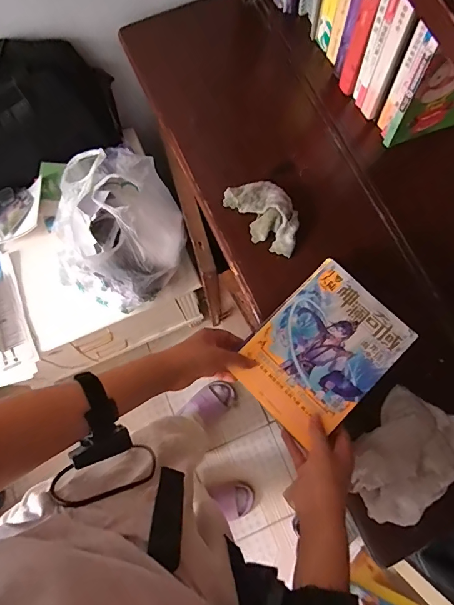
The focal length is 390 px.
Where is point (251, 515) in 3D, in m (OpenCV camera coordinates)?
(0.081, 0.698, 1.280)

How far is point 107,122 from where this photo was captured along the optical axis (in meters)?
0.863

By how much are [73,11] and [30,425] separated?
837 mm

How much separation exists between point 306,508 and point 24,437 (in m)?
0.314

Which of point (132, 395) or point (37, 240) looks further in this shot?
point (37, 240)

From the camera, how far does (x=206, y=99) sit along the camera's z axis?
78.7 centimetres

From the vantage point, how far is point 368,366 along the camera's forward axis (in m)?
0.558

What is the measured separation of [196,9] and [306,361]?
0.691 m

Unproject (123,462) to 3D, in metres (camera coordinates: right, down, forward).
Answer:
(-0.143, 0.222, 0.541)

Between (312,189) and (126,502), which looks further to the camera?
(312,189)

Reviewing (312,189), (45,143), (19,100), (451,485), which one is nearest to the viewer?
(451,485)

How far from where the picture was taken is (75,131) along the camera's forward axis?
843 mm

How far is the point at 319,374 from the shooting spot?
56.1 cm

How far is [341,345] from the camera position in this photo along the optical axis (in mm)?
571

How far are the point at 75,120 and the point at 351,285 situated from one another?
664 millimetres

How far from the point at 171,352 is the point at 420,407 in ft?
1.217

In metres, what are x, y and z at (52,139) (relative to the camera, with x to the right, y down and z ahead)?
(-0.373, -0.347, 0.834)

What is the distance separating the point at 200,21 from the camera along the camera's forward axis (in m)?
0.746

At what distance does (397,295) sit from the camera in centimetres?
65.4

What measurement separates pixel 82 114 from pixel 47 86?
8.3 cm

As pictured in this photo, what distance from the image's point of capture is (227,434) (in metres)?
1.338

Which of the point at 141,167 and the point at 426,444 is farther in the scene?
the point at 141,167

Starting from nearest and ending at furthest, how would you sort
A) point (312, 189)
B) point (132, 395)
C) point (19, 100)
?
point (132, 395) → point (312, 189) → point (19, 100)
